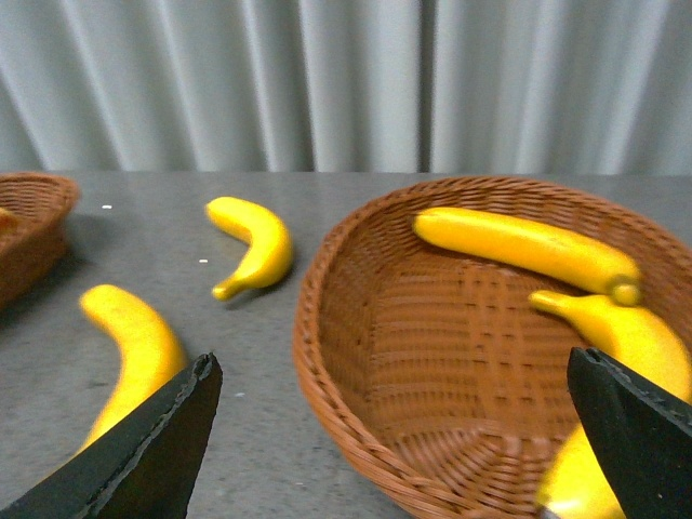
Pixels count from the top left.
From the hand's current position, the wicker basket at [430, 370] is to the right.
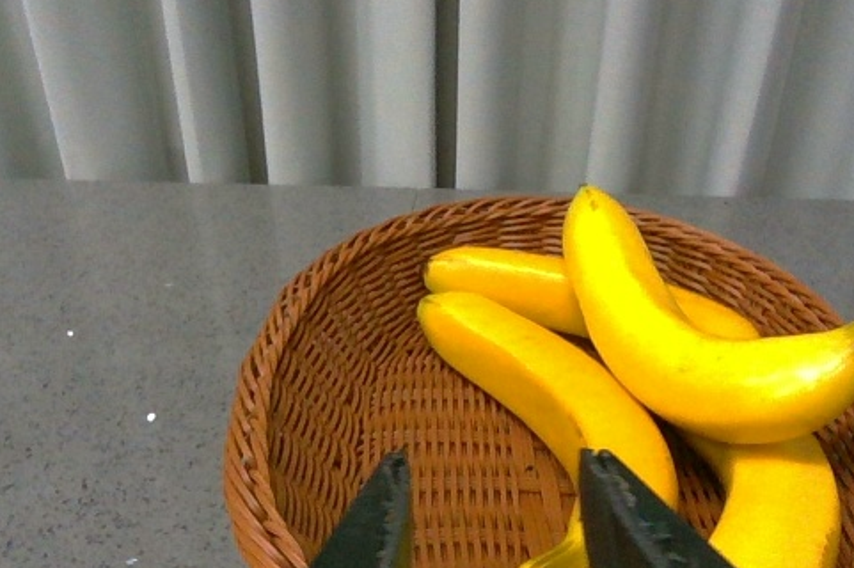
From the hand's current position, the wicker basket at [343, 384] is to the left.
